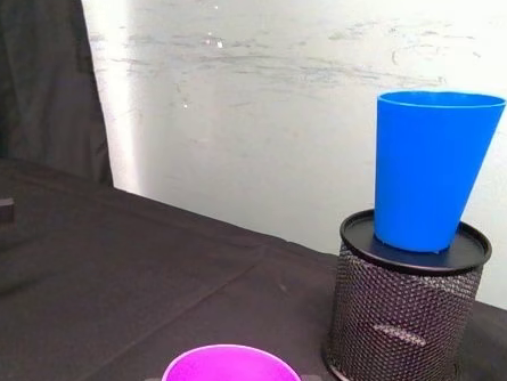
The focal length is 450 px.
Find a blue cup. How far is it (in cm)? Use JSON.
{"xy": [433, 134], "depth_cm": 21.8}
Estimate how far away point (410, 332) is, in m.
0.25
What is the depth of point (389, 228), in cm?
25.7
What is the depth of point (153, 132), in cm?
97.9
